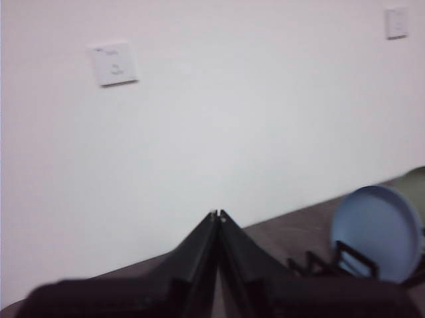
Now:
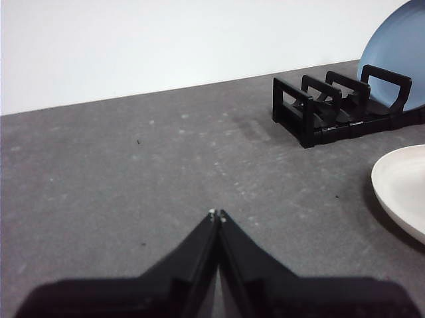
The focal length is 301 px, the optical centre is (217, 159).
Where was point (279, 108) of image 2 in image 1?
hidden
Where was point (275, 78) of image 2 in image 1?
hidden
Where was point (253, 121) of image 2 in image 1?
hidden
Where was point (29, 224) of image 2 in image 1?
out of view
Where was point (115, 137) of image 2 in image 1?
out of view
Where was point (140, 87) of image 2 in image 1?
[140, 256]
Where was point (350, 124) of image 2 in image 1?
hidden
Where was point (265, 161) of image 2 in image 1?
out of view
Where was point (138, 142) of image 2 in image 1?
out of view
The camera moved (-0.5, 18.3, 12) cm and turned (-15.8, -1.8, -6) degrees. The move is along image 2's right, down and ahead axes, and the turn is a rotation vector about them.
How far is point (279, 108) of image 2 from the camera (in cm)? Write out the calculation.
In image 1: hidden, so can't triangulate
Estimated depth ≈ 52.9 cm
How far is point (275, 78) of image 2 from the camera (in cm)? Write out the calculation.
In image 1: hidden, so can't triangulate
Estimated depth ≈ 51.2 cm
